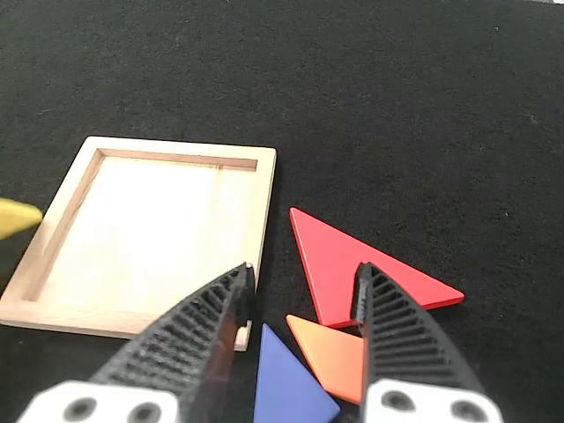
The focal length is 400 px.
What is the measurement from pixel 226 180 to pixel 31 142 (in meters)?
0.133

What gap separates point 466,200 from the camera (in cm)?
21.1

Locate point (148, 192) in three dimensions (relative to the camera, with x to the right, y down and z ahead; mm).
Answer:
(-72, -7, 224)

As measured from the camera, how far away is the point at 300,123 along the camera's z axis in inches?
9.76

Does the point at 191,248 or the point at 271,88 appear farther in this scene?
the point at 271,88

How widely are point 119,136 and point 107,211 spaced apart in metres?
0.058

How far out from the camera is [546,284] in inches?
7.31

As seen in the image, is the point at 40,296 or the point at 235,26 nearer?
the point at 40,296

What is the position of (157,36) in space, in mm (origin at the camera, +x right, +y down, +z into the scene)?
(-90, -127, 302)

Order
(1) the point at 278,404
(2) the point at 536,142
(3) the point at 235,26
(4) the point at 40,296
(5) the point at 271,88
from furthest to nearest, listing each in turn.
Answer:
1. (3) the point at 235,26
2. (5) the point at 271,88
3. (2) the point at 536,142
4. (4) the point at 40,296
5. (1) the point at 278,404

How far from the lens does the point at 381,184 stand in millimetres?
221

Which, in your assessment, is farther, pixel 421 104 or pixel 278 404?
pixel 421 104

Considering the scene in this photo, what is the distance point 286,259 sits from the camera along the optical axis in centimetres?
20.1

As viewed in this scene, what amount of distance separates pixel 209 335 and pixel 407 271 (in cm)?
11.4

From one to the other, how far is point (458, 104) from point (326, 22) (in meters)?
0.116

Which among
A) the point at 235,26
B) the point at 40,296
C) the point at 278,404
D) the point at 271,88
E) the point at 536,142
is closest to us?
the point at 278,404

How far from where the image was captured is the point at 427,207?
21.1cm

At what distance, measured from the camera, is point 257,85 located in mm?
268

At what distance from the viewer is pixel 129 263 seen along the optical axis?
7.94 inches

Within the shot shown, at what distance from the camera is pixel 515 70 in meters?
0.257

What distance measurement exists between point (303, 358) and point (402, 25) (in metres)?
0.239

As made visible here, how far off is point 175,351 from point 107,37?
0.287 metres

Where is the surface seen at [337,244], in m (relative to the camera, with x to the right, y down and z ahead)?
(0.030, 0.019, 0.195)
